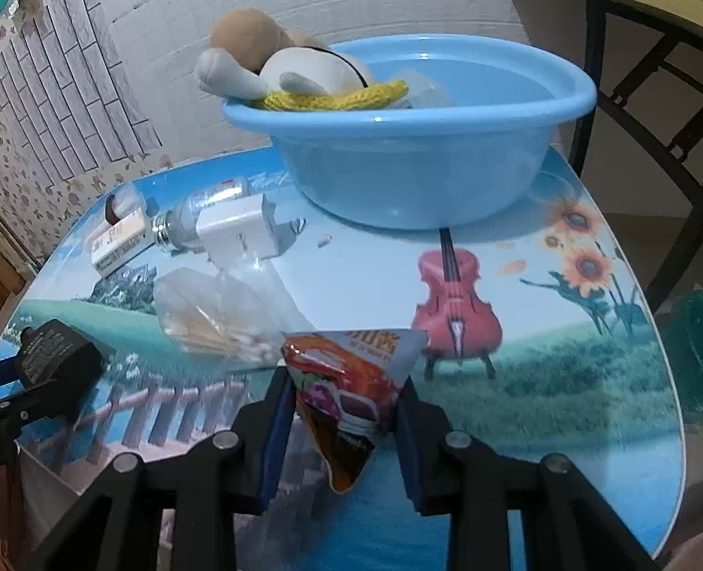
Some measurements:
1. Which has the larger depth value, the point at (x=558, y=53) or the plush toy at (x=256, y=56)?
point at (x=558, y=53)
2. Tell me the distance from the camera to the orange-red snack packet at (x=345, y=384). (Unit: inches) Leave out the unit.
3.9
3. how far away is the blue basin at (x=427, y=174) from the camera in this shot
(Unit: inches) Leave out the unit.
6.1
